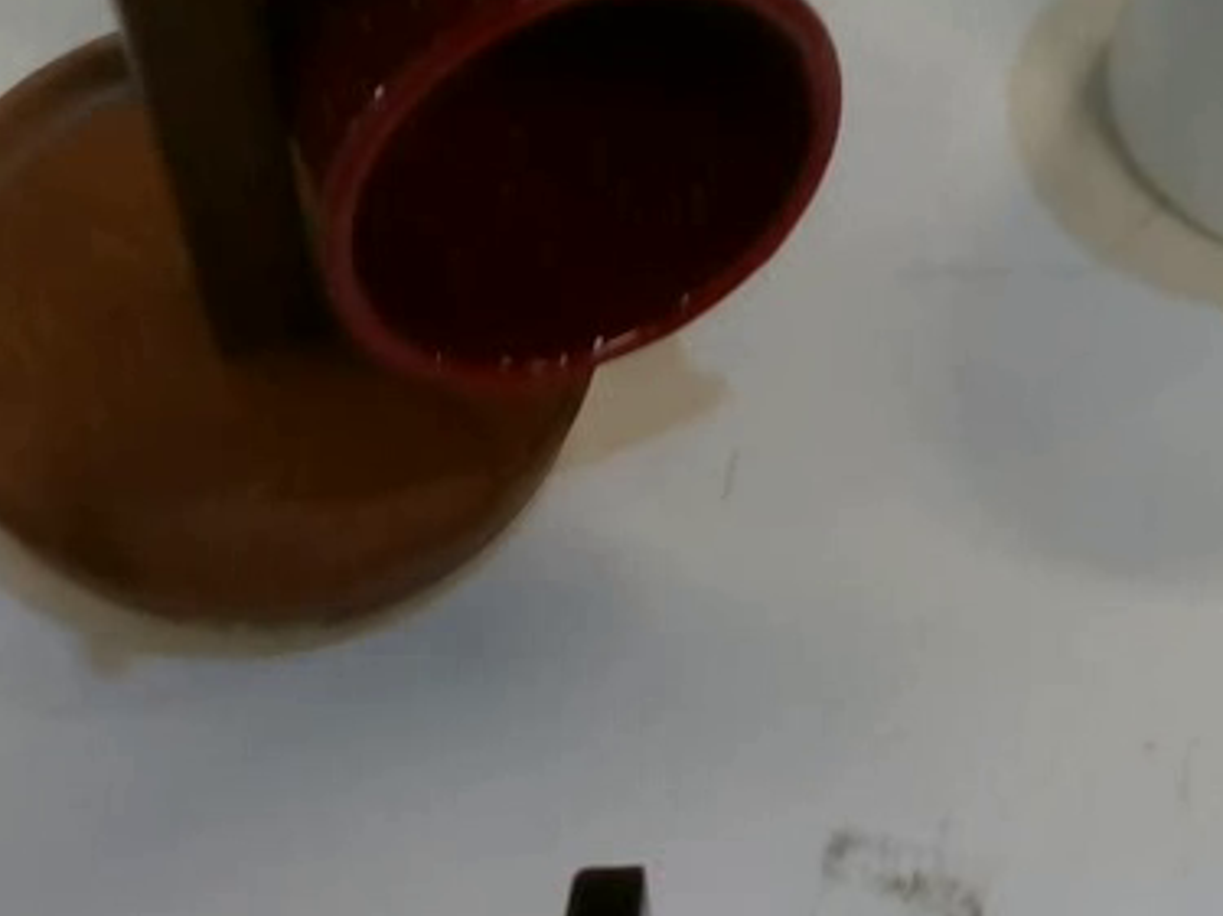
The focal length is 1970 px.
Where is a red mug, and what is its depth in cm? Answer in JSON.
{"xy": [562, 109], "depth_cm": 41.5}
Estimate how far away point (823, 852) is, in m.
0.39
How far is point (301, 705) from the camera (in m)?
0.40
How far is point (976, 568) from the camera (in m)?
0.42
